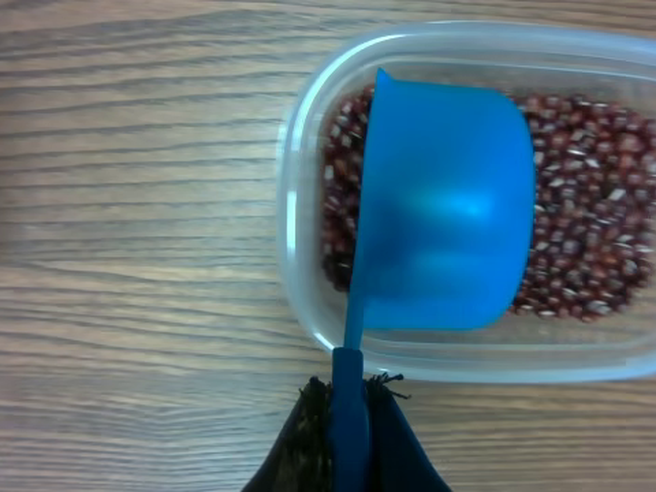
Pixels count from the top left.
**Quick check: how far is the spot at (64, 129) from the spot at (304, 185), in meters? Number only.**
0.136

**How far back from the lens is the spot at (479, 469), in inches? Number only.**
9.2

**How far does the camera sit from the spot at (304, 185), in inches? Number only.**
5.5

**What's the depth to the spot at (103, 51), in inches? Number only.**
8.0

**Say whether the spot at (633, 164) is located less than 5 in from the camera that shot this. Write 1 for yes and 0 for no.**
0

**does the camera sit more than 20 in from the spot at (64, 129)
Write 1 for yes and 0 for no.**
0

